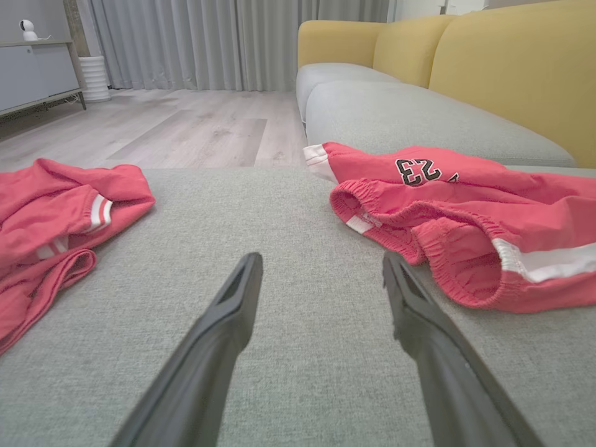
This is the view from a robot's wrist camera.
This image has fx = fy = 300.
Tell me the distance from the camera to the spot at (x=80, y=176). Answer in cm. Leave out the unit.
29.2

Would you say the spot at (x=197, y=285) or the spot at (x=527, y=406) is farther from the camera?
spot at (x=197, y=285)

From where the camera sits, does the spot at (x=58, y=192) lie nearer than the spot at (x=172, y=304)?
No.

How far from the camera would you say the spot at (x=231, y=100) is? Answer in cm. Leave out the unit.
292.7

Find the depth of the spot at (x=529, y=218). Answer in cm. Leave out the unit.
20.0

